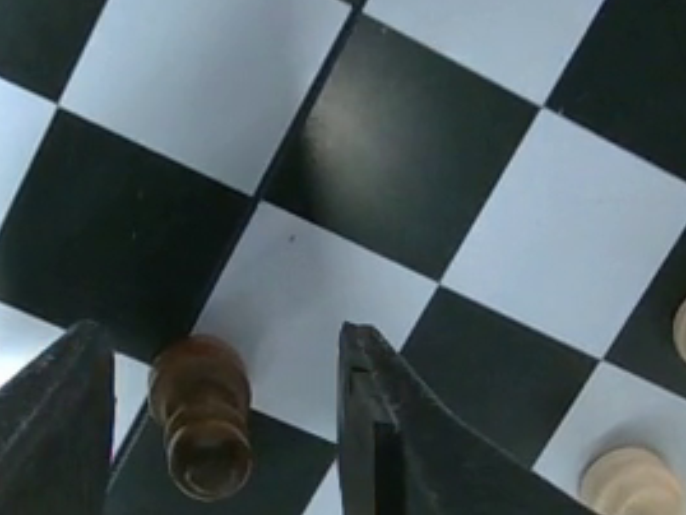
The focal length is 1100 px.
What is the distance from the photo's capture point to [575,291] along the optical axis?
0.587 ft

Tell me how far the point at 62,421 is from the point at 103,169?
0.06 metres

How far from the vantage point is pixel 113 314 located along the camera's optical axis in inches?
6.57

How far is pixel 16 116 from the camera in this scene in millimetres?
154

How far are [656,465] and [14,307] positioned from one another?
109mm

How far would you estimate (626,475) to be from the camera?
0.612 ft

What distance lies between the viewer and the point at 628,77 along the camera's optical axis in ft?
0.55

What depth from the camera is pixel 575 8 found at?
163 mm

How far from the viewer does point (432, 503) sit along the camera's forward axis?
0.280 feet

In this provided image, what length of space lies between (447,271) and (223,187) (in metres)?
0.04

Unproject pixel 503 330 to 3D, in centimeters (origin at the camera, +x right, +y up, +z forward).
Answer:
(2.5, -1.1, 17.9)

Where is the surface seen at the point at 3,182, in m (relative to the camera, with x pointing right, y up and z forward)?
(-0.050, 0.011, 0.157)

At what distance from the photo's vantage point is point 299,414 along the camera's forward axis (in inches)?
7.01

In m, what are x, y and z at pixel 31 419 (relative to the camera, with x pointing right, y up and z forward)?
(-0.030, -0.015, 0.104)

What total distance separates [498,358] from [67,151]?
7.6cm

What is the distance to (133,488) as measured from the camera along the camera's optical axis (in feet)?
0.58
